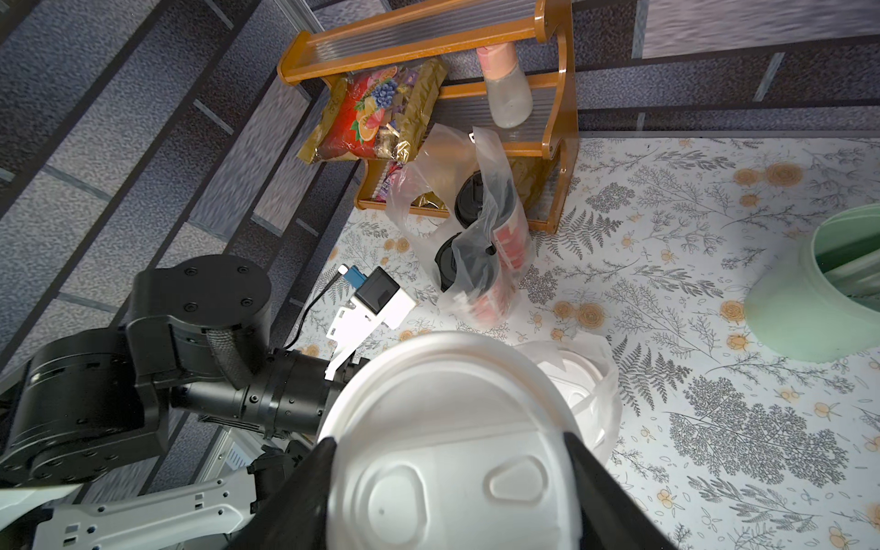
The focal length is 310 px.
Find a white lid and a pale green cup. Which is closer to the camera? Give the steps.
White lid: at (432, 476), depth ~ 8.7 cm
Pale green cup: at (802, 317), depth ~ 31.3 cm
Depths: 8.7 < 31.3
Answer: white lid
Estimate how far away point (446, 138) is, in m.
0.400
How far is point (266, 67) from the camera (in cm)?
63.2
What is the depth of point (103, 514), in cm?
32.5
